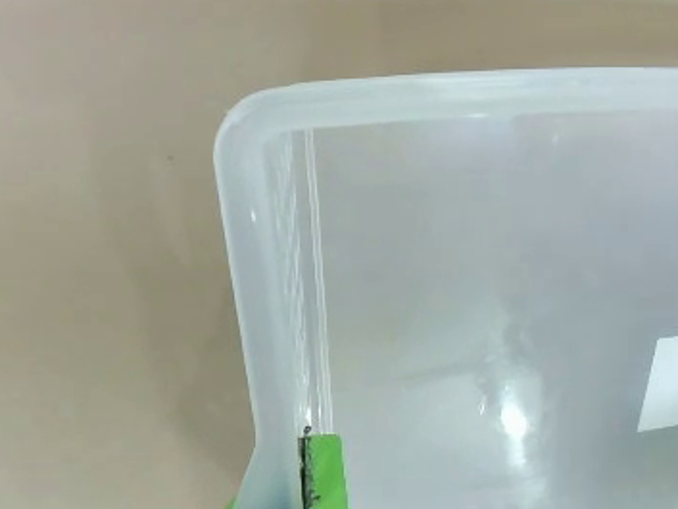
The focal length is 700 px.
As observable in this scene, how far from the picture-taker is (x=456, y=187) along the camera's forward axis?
0.643ft

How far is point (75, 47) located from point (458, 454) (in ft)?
0.584

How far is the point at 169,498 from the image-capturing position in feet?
0.788

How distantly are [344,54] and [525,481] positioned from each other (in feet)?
0.518

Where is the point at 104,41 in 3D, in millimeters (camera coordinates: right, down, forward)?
(-65, -60, 181)

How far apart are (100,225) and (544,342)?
143 mm

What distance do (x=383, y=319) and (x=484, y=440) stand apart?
59 millimetres

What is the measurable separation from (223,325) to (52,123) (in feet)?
0.265

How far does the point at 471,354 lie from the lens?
0.215 m

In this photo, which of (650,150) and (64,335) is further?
(64,335)

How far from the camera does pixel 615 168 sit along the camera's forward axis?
0.194 m

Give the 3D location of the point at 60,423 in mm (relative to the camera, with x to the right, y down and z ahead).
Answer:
(-99, 61, 230)

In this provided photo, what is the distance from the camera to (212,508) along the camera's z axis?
242mm

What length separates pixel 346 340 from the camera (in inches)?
8.27

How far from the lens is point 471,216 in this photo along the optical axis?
19.9 centimetres

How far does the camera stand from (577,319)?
0.694 feet

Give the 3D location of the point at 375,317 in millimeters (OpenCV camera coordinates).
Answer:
(11, 19, 212)

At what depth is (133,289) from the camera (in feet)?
0.686

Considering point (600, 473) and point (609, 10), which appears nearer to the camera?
point (609, 10)

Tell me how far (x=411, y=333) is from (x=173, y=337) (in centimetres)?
7.5
